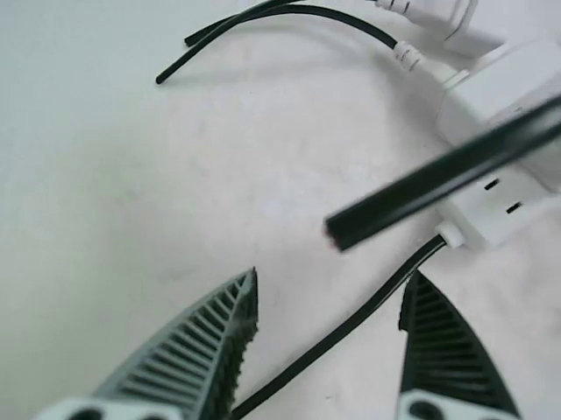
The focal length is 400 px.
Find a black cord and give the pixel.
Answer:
(351, 319)

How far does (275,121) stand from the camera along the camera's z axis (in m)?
0.180

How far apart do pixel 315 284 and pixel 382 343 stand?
3.3 centimetres

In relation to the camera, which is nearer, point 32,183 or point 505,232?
point 505,232

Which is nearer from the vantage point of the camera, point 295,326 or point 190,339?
point 190,339

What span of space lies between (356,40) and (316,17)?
0.023 m

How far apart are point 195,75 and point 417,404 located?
16.8 cm

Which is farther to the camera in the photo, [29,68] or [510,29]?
[29,68]

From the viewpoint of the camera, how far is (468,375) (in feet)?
0.286

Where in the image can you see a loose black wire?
(447, 175)

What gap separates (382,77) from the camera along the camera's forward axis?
6.97 inches

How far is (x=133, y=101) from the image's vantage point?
19.6 cm

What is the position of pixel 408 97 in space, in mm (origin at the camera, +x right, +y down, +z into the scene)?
(59, -47, 173)

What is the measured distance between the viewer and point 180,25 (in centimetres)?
20.3

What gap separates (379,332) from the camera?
5.96 inches

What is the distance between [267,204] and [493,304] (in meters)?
0.094

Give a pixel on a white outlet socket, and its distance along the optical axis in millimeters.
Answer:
(500,197), 139 millimeters

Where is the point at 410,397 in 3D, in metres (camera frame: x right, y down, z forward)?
(0.027, 0.038, 0.079)

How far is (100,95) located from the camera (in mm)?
199

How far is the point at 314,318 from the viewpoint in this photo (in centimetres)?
15.7
